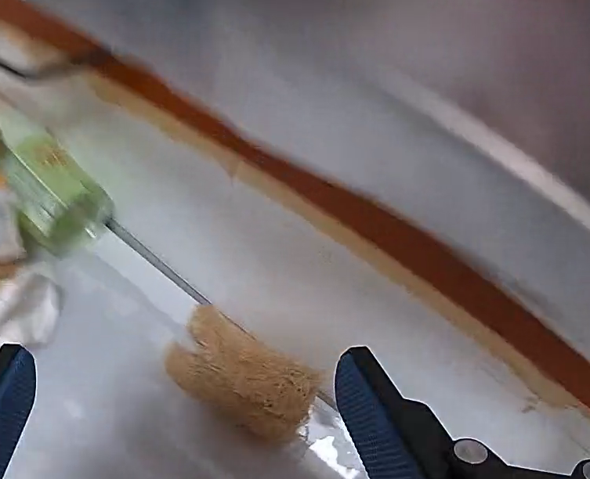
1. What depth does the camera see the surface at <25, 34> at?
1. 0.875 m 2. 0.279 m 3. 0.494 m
2
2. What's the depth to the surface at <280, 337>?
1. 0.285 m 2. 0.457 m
1
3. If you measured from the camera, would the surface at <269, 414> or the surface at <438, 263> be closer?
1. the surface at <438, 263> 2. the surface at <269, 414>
1
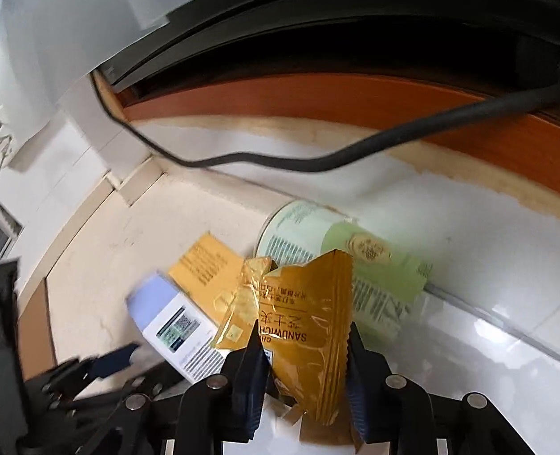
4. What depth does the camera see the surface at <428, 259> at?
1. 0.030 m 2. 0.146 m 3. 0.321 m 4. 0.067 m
2
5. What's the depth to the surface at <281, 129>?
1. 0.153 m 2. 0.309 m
1
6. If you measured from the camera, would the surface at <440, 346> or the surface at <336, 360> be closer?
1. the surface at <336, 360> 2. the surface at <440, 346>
1
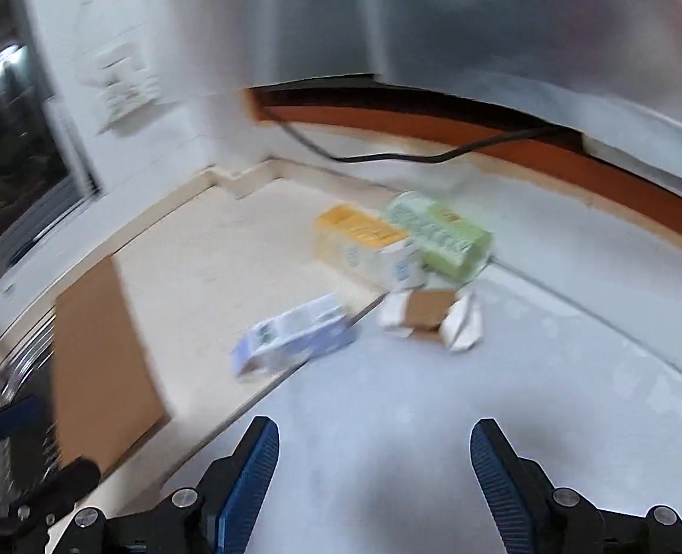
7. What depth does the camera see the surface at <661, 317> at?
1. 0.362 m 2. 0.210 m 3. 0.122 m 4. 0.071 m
2
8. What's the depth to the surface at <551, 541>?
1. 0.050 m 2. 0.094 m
1
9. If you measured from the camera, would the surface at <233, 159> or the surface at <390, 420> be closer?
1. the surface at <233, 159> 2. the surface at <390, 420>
2
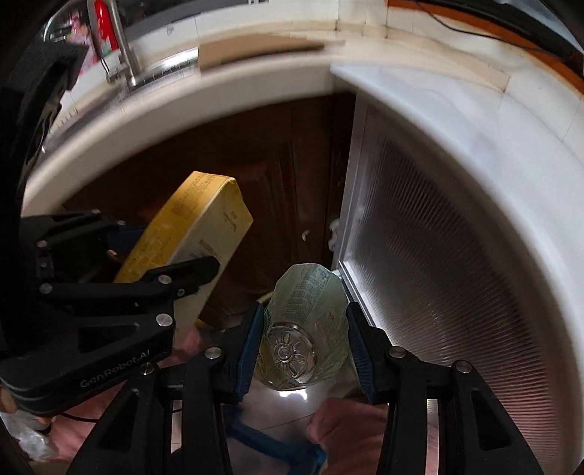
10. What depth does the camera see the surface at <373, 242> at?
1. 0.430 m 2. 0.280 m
2
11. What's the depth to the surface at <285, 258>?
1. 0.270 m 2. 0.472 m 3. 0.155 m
2
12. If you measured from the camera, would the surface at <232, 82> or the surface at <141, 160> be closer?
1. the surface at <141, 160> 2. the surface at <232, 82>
2
